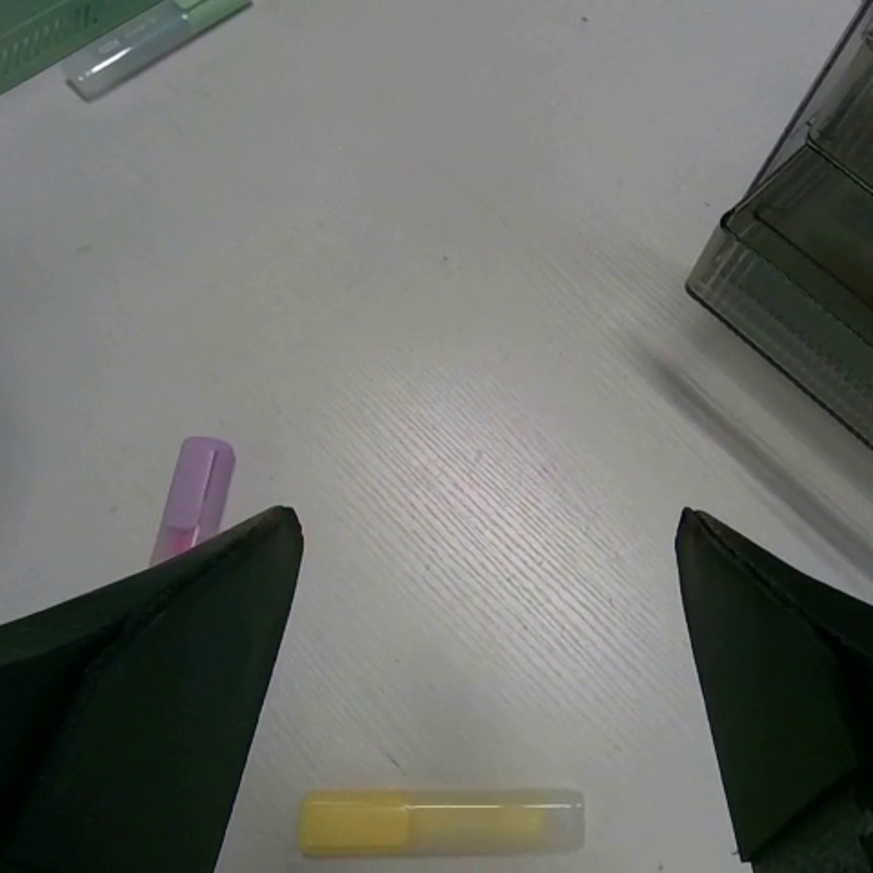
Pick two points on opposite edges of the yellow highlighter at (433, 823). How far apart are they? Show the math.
True size: about 11.7 cm
Endpoints: (299, 825), (582, 822)
Apparent size = sqrt((582 - 299)^2 + (825 - 822)^2) = 283 px
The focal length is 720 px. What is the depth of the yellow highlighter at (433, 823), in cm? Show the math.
Depth = focal length * true size / apparent size = 720 * 11.7 / 283 = 29.8 cm
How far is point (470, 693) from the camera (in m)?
0.317
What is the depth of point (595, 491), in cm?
35.4
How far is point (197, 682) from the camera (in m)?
0.103
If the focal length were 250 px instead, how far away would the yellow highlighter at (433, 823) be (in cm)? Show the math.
Depth = focal length * true size / apparent size = 250 * 11.7 / 283 = 10.3 cm
